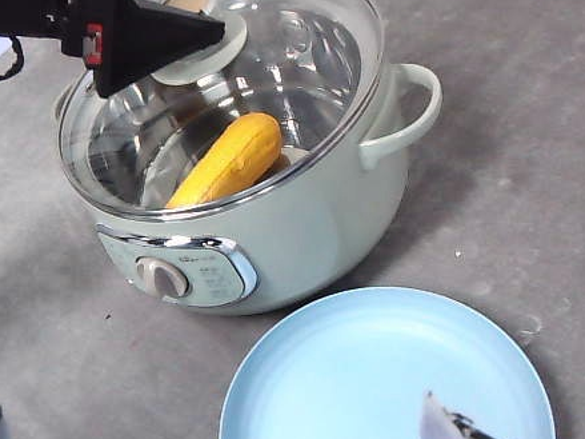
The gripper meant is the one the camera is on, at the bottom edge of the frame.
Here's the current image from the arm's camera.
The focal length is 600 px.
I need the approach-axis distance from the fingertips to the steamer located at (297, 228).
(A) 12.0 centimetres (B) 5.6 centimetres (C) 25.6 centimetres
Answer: (C)
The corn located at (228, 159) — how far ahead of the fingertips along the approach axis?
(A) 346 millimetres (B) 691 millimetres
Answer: (A)
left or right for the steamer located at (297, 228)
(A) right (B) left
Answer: (A)
